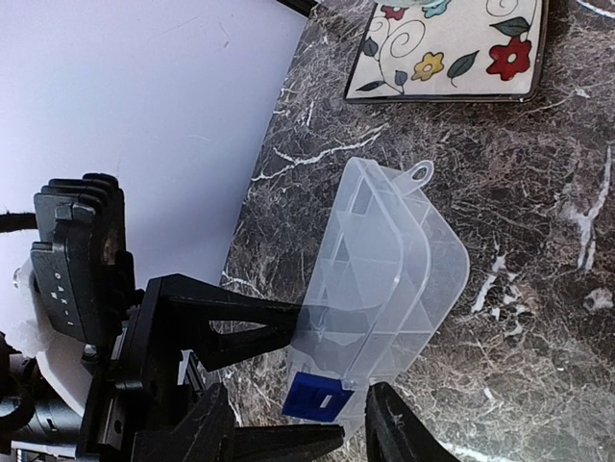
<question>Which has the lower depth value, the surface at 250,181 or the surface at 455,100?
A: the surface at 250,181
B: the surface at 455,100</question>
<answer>B</answer>
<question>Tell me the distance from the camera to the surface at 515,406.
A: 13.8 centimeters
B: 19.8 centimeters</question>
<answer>A</answer>
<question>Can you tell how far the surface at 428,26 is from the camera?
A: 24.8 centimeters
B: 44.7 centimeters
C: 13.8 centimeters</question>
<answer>A</answer>
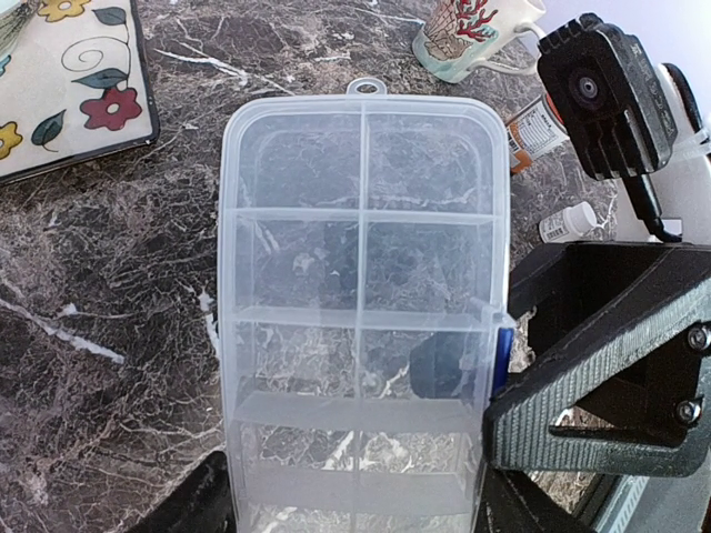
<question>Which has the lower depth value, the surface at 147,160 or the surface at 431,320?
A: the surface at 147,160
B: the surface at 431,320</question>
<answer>B</answer>
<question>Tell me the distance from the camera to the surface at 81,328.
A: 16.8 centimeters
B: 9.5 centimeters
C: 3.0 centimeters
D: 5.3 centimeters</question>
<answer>A</answer>
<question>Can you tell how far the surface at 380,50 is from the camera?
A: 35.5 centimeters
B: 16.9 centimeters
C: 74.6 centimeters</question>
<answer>A</answer>
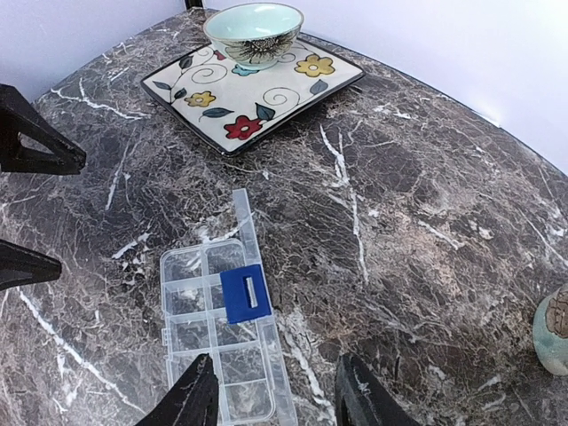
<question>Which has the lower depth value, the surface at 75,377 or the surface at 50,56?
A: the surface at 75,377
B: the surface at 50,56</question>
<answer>A</answer>
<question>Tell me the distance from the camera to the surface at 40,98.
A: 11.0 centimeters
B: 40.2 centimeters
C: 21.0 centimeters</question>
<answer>B</answer>
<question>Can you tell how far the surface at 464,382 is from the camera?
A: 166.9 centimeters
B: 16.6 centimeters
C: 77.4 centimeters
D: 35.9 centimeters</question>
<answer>B</answer>
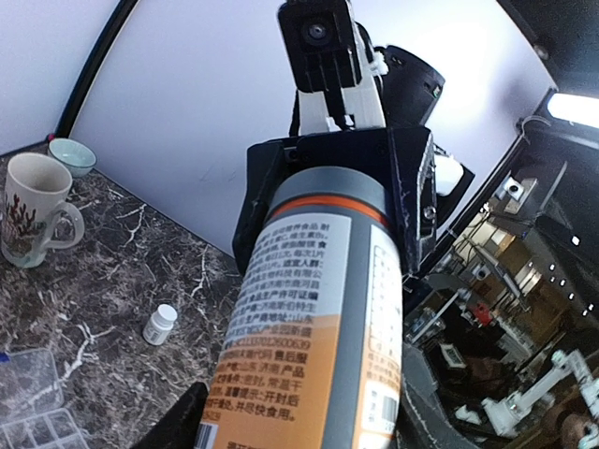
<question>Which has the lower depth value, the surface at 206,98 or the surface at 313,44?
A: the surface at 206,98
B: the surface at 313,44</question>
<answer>B</answer>
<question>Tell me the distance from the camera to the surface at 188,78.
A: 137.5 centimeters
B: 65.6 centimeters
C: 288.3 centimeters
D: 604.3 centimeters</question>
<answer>B</answer>
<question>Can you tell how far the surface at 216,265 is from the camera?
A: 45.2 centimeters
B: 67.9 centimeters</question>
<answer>B</answer>
